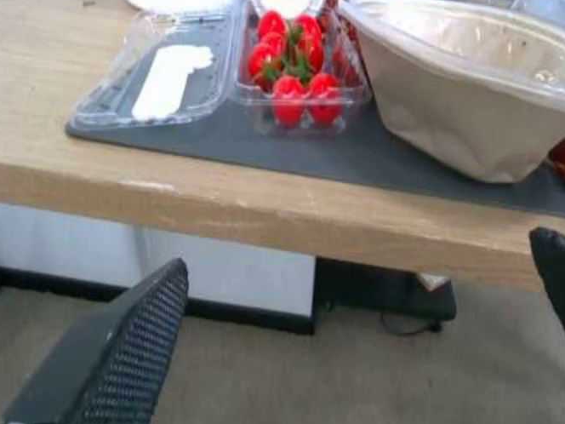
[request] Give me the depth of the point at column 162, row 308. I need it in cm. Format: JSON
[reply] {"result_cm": 10.5}
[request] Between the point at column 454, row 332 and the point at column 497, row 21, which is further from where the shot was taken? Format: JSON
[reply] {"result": "point at column 454, row 332"}
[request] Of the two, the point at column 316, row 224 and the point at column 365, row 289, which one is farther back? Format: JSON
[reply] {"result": "point at column 365, row 289"}
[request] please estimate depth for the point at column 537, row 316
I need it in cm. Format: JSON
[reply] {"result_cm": 121.8}
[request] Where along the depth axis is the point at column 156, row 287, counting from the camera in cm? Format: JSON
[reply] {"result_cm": 10.3}
